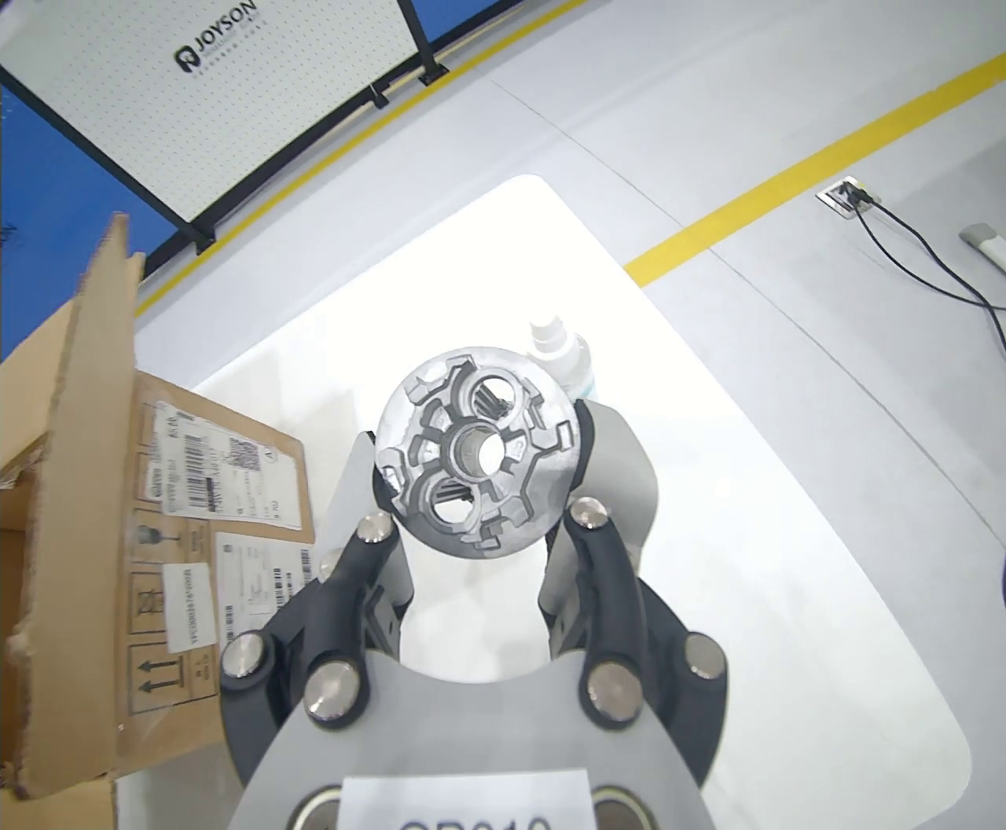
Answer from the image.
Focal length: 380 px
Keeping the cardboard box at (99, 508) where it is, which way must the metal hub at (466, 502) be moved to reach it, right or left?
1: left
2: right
1

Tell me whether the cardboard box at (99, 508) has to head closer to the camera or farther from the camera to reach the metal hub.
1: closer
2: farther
1

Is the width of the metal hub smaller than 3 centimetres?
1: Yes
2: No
2

